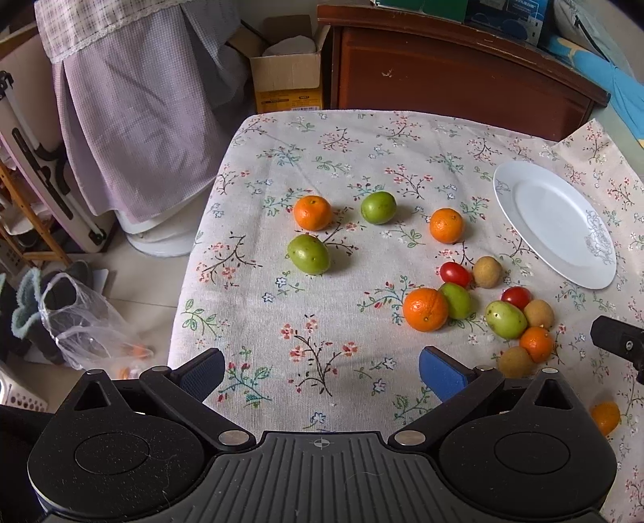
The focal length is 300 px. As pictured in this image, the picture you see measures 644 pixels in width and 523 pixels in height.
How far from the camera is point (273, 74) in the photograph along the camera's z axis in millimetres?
440

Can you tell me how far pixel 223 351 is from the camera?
196 millimetres

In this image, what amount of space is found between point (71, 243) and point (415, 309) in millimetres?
940

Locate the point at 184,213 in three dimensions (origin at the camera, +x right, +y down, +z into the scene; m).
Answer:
(-0.291, -0.136, 0.572)

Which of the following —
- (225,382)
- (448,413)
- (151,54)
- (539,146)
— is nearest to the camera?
(448,413)

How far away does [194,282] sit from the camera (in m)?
0.230

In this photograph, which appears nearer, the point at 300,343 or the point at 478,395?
the point at 478,395

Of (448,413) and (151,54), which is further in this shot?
(151,54)

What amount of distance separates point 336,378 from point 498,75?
1.470 ft

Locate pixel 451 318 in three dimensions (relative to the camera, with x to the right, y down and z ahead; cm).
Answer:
(10.1, 3.2, 22.0)

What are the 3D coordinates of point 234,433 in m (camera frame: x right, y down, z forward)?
(-0.021, 0.037, 0.062)

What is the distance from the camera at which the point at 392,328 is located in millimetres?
216

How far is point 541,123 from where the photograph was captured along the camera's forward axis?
355mm

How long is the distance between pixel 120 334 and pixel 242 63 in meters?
0.523

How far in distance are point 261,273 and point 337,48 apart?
0.319m

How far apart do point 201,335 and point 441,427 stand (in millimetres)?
181

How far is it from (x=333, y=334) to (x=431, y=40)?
0.380 m

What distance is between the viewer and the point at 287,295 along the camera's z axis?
0.227 metres

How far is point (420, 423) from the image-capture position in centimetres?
6.6

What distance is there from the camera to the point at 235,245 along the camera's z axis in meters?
0.250

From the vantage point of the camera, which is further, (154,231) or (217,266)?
(154,231)

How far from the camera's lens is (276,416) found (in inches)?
6.92

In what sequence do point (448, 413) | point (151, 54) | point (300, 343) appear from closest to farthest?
point (448, 413), point (300, 343), point (151, 54)
